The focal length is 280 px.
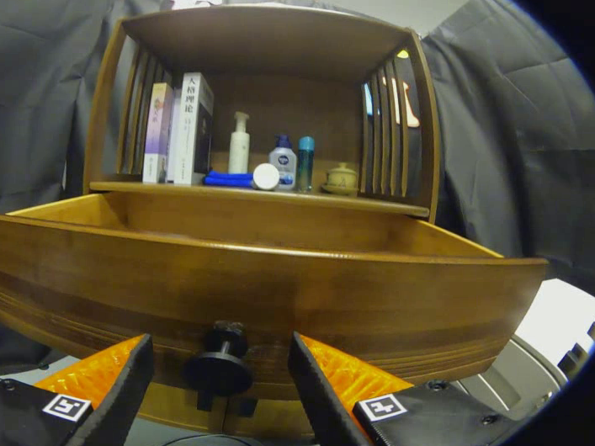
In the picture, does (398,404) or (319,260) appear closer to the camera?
(398,404)

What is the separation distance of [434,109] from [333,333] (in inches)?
16.35

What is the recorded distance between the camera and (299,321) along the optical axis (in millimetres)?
156

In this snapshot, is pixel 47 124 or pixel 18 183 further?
pixel 47 124

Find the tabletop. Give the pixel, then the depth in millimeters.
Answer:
(262, 196), 368 millimeters

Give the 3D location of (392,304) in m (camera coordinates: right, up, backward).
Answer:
(0.063, -0.056, -0.161)

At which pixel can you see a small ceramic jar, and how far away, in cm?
(341, 179), 62.6 cm

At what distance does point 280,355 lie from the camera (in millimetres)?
160

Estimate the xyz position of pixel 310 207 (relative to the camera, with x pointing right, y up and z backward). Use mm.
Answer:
(22, 29, -455)

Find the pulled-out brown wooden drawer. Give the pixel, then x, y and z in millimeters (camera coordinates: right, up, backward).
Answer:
(254, 289), at (-23, -42, -148)

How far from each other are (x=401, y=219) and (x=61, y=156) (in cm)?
101.1

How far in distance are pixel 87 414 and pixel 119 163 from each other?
500 millimetres

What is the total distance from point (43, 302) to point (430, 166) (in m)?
0.515

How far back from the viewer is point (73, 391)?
5.7 centimetres

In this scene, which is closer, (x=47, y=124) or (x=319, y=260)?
(x=319, y=260)

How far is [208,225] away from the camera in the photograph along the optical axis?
442 millimetres

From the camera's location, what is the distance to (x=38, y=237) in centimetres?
12.7

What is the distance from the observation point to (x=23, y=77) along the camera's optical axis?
16.94 inches

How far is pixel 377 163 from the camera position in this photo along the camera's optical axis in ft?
2.060

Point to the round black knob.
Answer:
(218, 369)

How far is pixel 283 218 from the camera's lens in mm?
454
